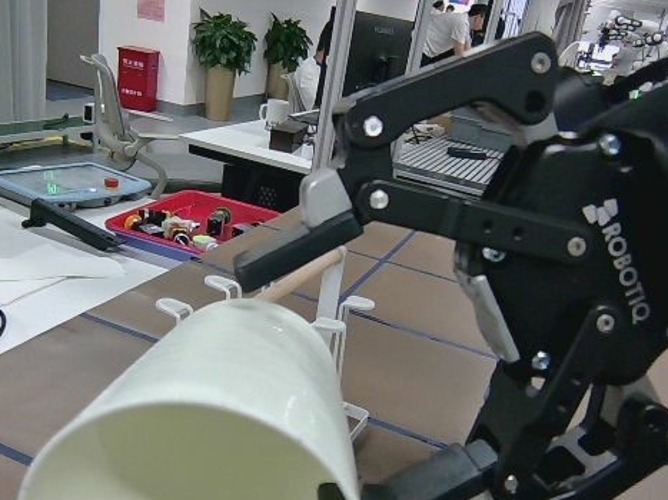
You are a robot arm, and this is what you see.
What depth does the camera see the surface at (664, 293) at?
19.4 cm
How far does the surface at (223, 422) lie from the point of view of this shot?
20.4 cm
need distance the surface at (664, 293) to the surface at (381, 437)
50.0 cm
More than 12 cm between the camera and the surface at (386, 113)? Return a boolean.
true
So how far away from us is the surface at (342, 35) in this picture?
125.1 cm
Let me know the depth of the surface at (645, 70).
21.8 cm
